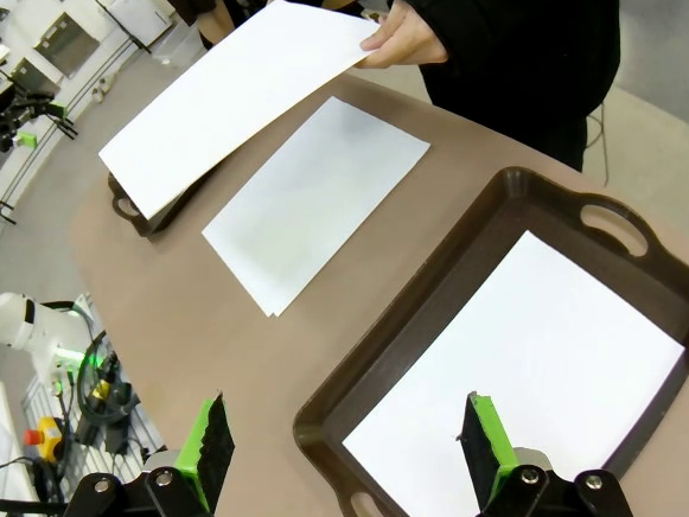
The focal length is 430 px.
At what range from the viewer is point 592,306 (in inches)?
14.69

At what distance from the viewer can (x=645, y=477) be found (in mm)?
288

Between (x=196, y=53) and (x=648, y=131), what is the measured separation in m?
3.134

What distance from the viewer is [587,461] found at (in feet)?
1.029

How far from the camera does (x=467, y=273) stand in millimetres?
444

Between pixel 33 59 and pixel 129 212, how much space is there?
396.7 cm

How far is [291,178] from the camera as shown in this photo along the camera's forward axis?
24.18 inches

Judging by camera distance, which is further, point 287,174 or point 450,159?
point 287,174

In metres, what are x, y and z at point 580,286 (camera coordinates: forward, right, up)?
(0.387, 0.238, -0.026)

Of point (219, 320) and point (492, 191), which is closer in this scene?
point (492, 191)

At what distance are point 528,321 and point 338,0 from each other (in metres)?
1.978

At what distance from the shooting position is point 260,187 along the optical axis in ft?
2.078

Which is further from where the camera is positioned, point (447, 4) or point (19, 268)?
point (19, 268)

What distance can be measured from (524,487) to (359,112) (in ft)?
1.973

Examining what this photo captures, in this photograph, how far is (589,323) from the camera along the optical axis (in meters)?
0.368

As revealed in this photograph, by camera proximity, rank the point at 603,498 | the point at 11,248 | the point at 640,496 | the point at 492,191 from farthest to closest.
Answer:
the point at 11,248 → the point at 492,191 → the point at 640,496 → the point at 603,498

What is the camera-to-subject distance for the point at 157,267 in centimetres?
66.3

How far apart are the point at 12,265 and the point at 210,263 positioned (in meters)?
3.721

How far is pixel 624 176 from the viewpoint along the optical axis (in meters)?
1.261

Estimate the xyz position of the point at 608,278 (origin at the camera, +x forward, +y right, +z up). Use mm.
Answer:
(377, 268, -17)

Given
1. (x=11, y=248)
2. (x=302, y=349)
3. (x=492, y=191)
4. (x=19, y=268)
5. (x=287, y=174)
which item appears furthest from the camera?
(x=11, y=248)

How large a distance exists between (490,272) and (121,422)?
29.01 inches

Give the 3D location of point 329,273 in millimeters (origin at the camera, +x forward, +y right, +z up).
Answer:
(520, -19, -18)
